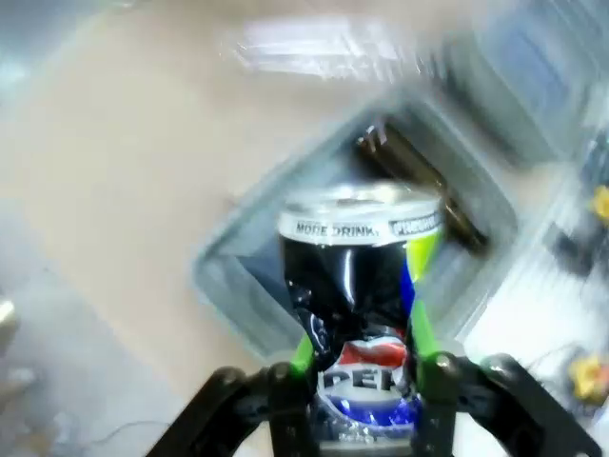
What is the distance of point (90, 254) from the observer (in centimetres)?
33.6

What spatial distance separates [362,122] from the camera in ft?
1.07

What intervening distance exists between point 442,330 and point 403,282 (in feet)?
0.76

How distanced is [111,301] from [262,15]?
38.8cm

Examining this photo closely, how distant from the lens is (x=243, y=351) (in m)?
0.35

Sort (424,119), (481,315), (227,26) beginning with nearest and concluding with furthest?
(424,119) → (227,26) → (481,315)

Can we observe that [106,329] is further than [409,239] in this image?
Yes

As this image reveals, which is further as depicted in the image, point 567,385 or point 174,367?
point 567,385

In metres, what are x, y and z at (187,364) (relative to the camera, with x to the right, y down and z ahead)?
(-0.127, 0.142, 0.343)

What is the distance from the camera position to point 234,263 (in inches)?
13.40

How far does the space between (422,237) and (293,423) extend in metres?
0.07

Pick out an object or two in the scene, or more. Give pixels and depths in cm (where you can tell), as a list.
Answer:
- silver-grey can [361,276]: 10.6 cm
- brown bottle [419,182]
- Bottle basket [224,280]: 31.1 cm

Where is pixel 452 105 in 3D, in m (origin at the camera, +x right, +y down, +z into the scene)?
(0.185, -0.161, 0.385)

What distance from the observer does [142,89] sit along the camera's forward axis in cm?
35.3

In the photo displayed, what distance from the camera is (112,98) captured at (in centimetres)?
34.8

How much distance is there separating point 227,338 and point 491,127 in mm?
385

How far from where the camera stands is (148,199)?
0.35 m

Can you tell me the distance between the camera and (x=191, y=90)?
0.36 meters
